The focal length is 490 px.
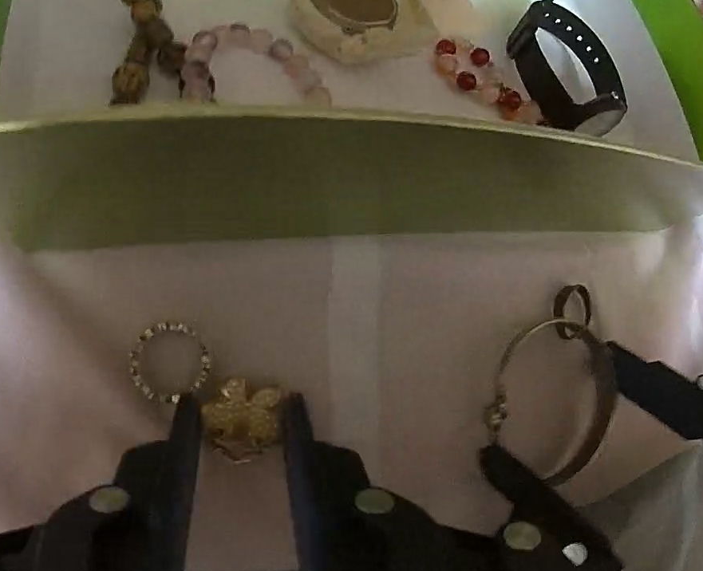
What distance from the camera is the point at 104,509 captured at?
0.068 metres

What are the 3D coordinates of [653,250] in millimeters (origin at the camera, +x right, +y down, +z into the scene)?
(155, -17, 213)

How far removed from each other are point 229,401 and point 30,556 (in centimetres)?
6.7

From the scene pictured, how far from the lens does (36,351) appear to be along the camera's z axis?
0.362 ft

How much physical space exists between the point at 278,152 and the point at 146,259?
64 mm

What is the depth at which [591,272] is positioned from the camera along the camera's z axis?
19.0 cm

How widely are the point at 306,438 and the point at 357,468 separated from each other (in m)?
0.014

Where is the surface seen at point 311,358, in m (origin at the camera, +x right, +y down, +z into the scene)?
(-0.011, 0.021, 0.139)

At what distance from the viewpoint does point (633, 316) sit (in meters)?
0.197

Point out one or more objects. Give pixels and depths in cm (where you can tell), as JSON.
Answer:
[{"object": "black band", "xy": [570, 68]}, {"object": "gold brooch", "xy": [242, 423], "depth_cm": 11.9}, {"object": "sparkly ring", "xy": [169, 372]}, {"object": "green box", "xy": [318, 175], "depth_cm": 9.7}]

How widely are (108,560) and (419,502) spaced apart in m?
0.105

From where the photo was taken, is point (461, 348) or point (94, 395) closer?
point (94, 395)

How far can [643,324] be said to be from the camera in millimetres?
200

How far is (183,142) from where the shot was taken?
0.237 feet

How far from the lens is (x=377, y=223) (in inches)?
5.58

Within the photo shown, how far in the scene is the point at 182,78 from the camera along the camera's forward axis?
0.430ft

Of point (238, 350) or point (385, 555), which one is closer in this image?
point (385, 555)

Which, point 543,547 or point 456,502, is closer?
point 543,547
